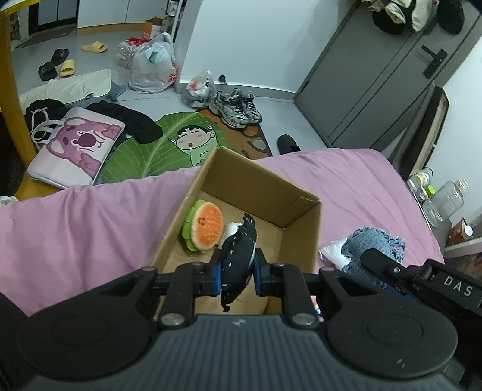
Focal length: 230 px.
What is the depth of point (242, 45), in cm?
101.7
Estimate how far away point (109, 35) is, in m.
1.265
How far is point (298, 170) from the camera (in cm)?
42.1
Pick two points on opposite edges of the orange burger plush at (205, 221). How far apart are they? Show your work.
Physical size ~ 6.2 cm
Opposite edges: (194, 251), (212, 203)
Size in the image = sqrt((212 - 194)**2 + (251 - 203)**2) = 51 px
